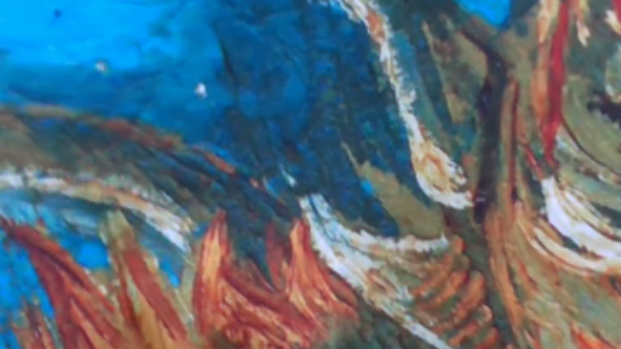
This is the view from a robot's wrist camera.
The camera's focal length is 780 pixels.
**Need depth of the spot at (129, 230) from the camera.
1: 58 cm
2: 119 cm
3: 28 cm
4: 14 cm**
3

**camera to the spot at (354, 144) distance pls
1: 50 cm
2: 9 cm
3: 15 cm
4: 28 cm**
4

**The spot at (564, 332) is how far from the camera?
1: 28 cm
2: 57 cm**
1

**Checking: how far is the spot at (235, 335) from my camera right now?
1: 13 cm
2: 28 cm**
2

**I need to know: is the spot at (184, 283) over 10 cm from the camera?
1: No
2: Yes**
2

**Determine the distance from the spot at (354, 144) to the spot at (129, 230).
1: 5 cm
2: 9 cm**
2

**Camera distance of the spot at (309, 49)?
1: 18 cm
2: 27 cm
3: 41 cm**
2

